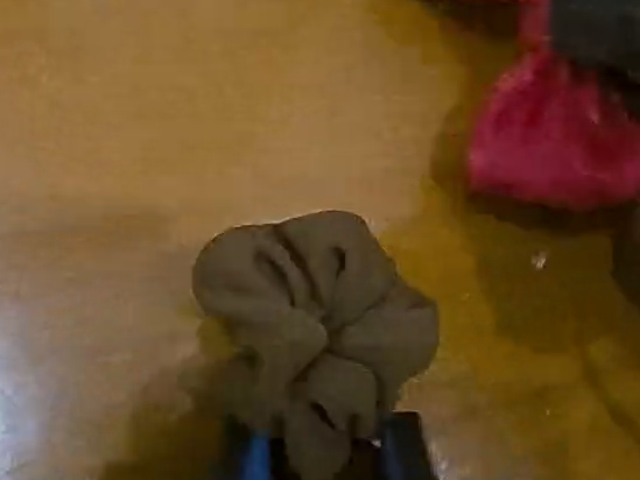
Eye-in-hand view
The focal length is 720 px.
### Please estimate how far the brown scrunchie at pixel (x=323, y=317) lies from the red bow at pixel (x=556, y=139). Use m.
0.076 m.

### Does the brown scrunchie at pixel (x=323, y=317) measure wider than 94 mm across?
No.

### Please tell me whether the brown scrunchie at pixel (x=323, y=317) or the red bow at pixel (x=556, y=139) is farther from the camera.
The red bow.

